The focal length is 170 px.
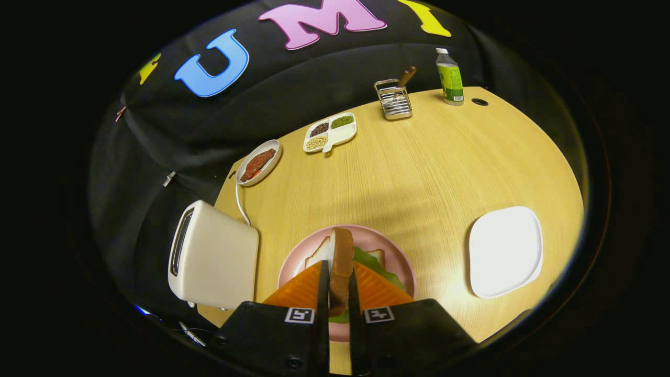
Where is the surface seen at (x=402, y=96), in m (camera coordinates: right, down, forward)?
(0.145, -0.260, 0.312)

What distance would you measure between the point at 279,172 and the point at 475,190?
450mm

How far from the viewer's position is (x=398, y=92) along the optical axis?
1.007ft

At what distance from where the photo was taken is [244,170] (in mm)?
522

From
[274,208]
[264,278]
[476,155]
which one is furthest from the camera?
[274,208]

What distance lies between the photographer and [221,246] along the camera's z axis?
0.214m

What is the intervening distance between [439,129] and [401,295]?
0.366 m

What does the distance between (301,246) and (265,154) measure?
0.390 meters

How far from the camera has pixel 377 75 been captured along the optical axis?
16.40 inches

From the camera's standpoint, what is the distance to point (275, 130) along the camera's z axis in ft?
1.923

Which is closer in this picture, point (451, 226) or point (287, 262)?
point (451, 226)

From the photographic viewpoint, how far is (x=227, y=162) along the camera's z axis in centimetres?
69.7

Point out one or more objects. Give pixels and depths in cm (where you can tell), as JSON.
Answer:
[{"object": "green-labelled bottle", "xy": [450, 78]}, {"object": "cream toaster", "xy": [214, 262], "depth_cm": 19.0}, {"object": "brown crust", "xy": [341, 264]}, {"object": "wooden handle", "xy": [408, 76], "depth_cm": 24.8}, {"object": "white bread slice", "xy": [321, 255]}, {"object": "round pink plate", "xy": [398, 262], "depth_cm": 19.2}]

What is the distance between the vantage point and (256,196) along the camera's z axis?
0.422 meters

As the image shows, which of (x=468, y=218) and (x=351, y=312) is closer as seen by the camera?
(x=351, y=312)

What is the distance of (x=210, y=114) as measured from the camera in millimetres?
462

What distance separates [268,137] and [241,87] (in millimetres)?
269

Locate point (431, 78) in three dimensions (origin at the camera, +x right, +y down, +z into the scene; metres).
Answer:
(0.323, -0.472, 0.399)
